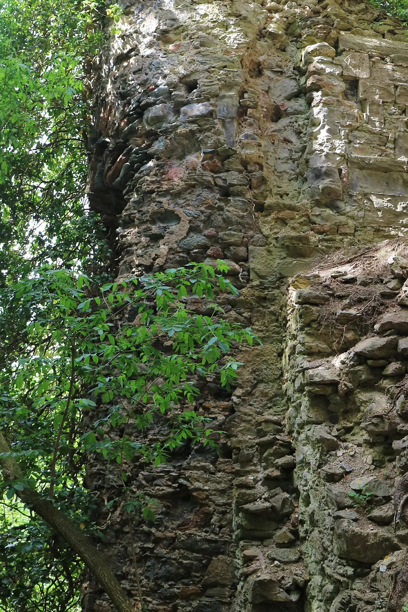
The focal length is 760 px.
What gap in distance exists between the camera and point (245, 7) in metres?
7.76

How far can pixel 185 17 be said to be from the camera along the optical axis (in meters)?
7.67

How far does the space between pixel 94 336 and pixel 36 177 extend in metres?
4.09

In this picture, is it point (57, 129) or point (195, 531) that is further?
point (57, 129)

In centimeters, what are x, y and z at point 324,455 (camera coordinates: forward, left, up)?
(503, -79, -97)

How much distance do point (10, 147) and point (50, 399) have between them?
344 centimetres

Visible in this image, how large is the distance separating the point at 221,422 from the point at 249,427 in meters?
0.24

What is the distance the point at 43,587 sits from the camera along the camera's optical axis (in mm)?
7247

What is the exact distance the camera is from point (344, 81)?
745 centimetres

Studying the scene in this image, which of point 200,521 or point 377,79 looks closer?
point 200,521

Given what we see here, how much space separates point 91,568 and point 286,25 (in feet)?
18.6

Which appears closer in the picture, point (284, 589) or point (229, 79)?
point (284, 589)

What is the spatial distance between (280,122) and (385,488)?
4109 millimetres

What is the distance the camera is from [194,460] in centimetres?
607

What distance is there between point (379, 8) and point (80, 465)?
5.76 m

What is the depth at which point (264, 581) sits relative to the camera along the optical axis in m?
5.20

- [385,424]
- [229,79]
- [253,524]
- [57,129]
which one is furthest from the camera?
[57,129]

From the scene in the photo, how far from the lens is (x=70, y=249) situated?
322 inches

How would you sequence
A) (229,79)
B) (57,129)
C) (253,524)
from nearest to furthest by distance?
1. (253,524)
2. (229,79)
3. (57,129)

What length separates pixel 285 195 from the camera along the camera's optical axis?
7.09 meters

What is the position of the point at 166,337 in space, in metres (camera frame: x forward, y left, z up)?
(6.45, 0.31, -0.26)

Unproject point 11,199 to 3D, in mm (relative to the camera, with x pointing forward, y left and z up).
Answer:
(8701, 2190, 1217)

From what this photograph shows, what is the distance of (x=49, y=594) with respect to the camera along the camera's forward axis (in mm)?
6897
